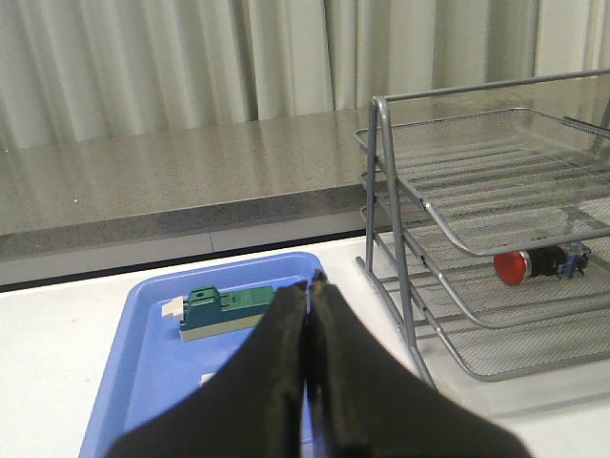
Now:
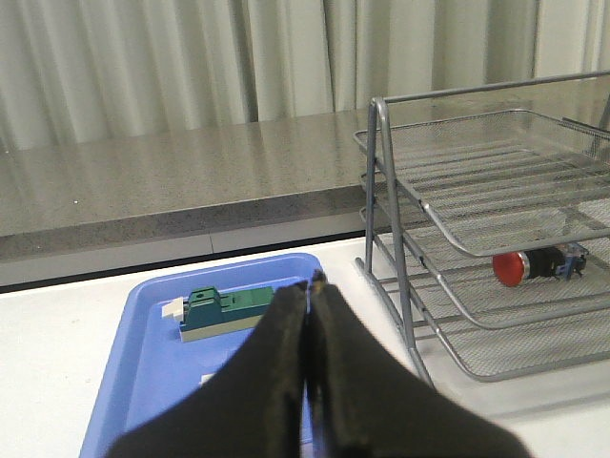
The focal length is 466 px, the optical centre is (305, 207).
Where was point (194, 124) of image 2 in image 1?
[194, 123]
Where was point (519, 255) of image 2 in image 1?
[521, 254]
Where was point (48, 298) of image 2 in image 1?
[47, 297]
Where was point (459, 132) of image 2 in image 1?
[460, 130]
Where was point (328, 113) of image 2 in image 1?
[328, 111]
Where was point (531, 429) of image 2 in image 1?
[533, 429]
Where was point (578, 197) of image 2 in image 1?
[579, 197]
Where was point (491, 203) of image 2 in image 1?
[492, 202]
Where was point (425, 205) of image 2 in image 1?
[426, 204]
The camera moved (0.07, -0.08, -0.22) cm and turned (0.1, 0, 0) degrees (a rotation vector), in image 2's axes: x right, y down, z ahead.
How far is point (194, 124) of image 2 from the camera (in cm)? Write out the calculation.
Same point in image 1: (194, 123)
Lens distortion: small
Without the rotation = (194, 123) rotated by (-0.1, 0, 0) degrees = (194, 124)
Parallax in x = 194 - 194 = 0 px, too small to triangulate
Estimated depth: about 126.0 cm
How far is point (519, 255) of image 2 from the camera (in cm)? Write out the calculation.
Same point in image 1: (521, 254)
Lens distortion: small
Without the rotation = (521, 254) rotated by (-0.1, 0, 0) degrees = (521, 255)
Parallax in x = 521 - 519 = 2 px, too small to triangulate
Estimated depth: about 42.4 cm
